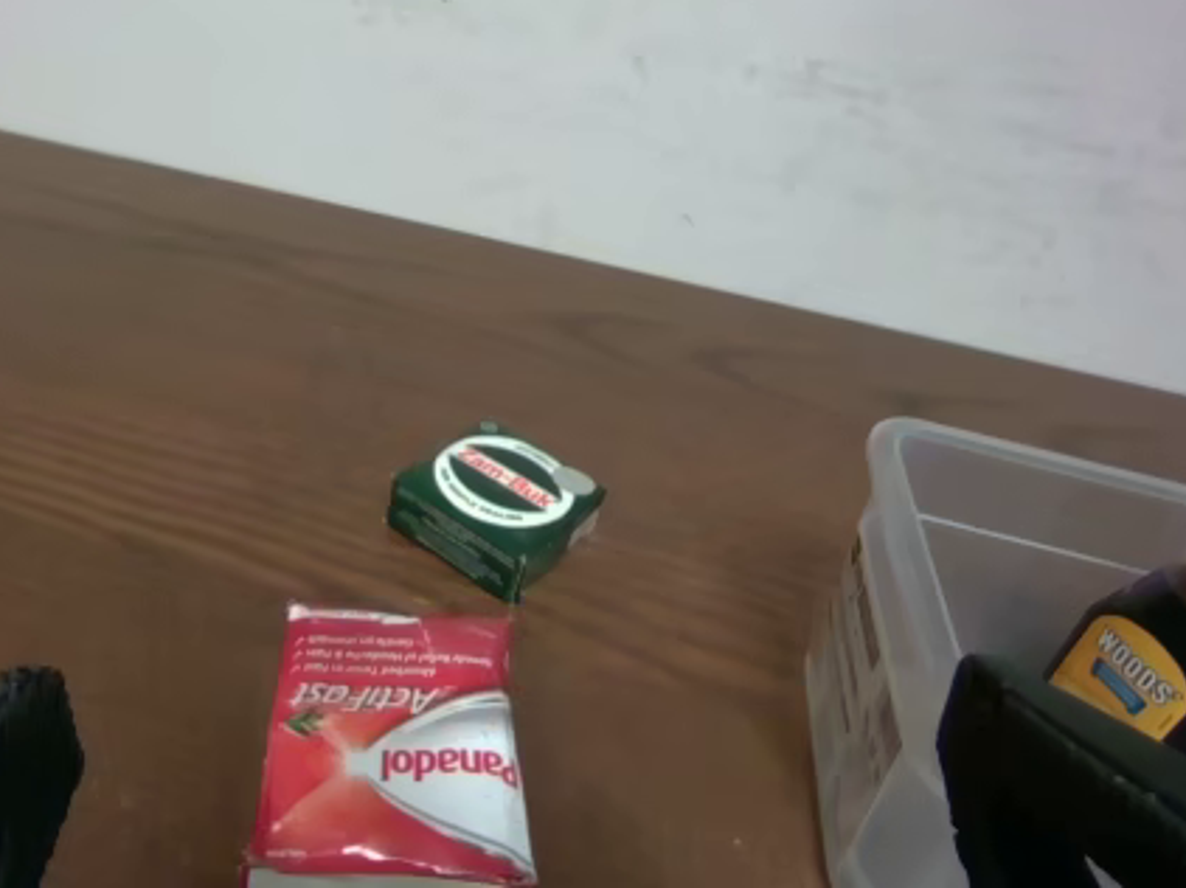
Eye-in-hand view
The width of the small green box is 63 millimetres.
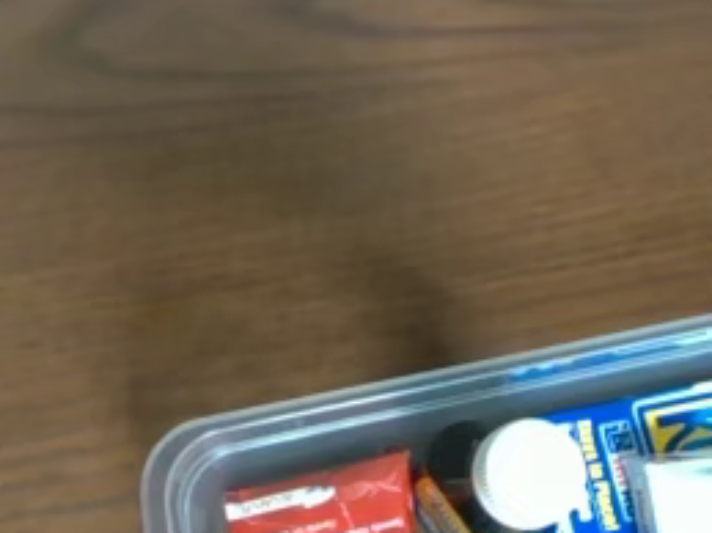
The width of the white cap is 33 millimetres.
